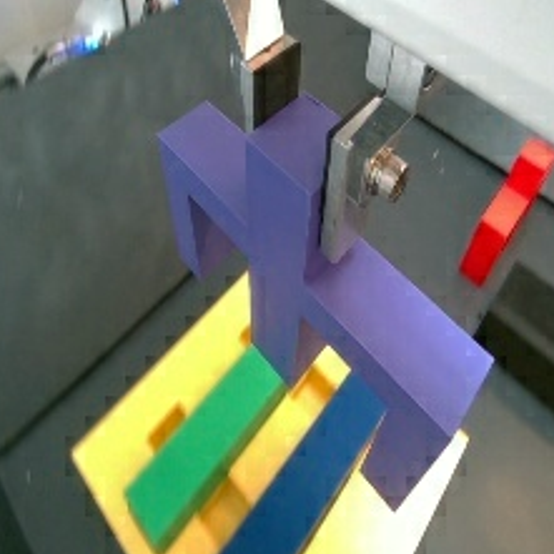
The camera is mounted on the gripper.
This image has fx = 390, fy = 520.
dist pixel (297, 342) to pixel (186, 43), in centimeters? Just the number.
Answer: 37.6
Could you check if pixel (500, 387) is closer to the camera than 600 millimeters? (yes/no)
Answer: Yes.
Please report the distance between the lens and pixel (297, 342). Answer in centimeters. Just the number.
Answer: 18.0
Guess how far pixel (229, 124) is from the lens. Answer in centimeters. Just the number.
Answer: 19.9
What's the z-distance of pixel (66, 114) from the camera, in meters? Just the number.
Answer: 0.386
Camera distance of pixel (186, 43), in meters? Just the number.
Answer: 0.457
